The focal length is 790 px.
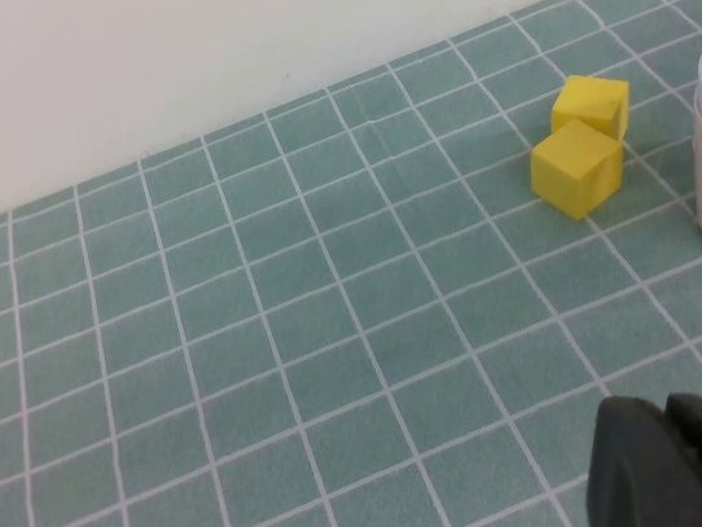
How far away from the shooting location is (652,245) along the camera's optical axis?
1.396 ft

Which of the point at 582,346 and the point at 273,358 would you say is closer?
the point at 582,346

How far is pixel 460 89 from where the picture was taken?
0.542 meters

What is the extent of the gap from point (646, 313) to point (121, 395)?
284 mm

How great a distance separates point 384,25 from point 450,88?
69 mm

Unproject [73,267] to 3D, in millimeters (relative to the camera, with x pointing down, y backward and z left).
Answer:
(2, -515, 180)

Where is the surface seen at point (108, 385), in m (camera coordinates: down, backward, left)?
(0.069, -0.447, 0.137)

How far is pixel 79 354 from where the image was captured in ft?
1.531

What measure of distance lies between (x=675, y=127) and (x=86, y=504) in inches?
15.51

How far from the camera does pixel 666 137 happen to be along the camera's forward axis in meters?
0.473

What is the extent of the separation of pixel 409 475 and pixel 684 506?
0.301 metres

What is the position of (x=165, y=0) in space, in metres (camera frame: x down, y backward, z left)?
(-0.165, -0.497, 0.117)

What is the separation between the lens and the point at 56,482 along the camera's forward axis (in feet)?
1.360

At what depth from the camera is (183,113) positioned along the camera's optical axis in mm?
559

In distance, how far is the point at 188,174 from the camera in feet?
1.801

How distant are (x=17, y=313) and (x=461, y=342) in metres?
0.280

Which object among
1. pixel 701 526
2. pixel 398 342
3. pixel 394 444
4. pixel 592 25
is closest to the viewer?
pixel 701 526

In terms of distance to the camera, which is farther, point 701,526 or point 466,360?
point 466,360

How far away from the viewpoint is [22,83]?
1.656ft

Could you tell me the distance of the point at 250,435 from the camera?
0.406m

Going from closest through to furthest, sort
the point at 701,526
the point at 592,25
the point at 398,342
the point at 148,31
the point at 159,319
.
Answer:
the point at 701,526
the point at 398,342
the point at 159,319
the point at 148,31
the point at 592,25

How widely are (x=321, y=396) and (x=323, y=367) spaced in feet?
0.060
